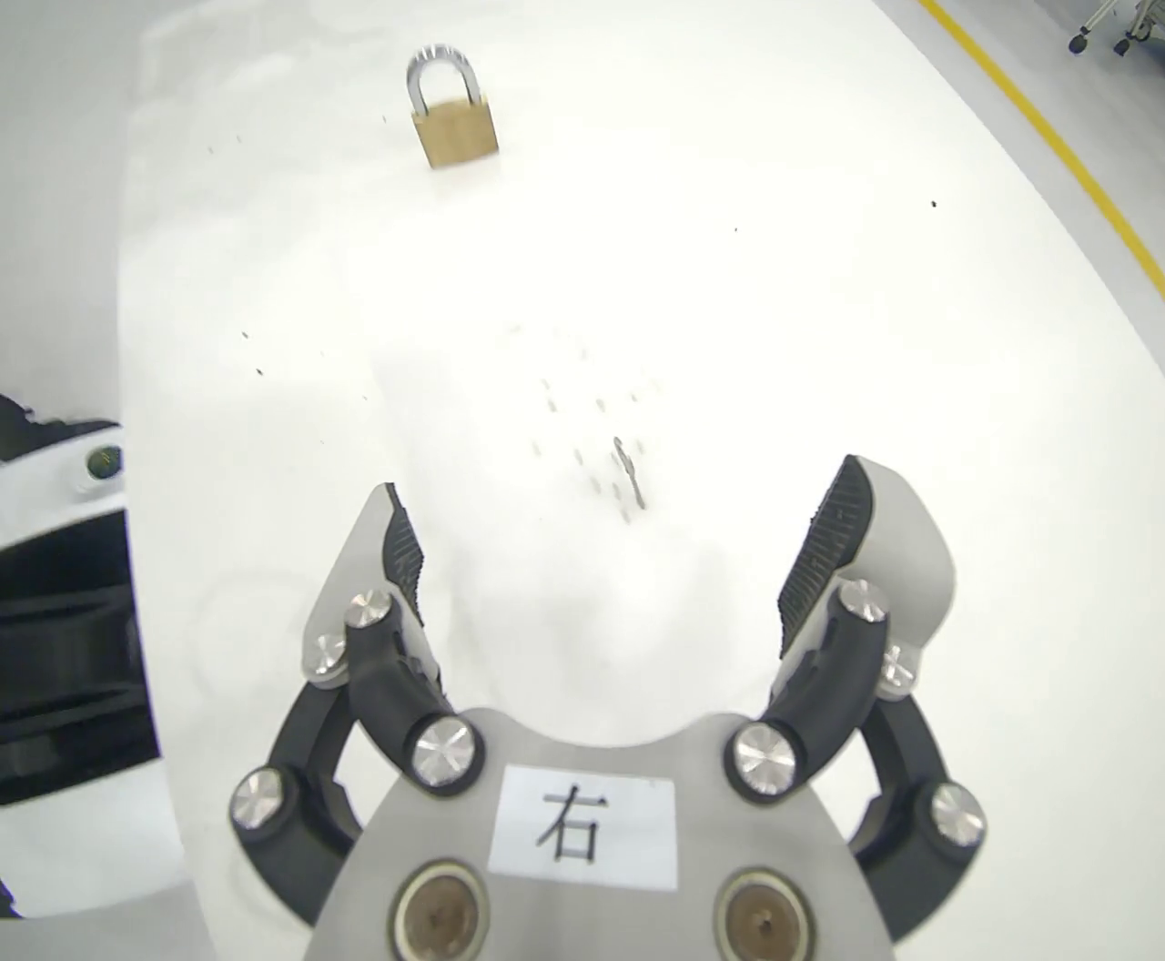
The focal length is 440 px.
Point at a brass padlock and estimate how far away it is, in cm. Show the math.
Pixel: (455, 131)
Opposite edges: (414, 112), (482, 95)
Size in the image = sqrt((482 - 414)**2 + (112 - 95)**2) = 70 px
Physical size ~ 4.1 cm
Depth = focal length * physical size / size in the image = 440 * 4.1 / 70 = 25.8 cm
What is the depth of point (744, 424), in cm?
22.1
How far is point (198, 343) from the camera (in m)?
0.245
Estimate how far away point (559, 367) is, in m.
0.231
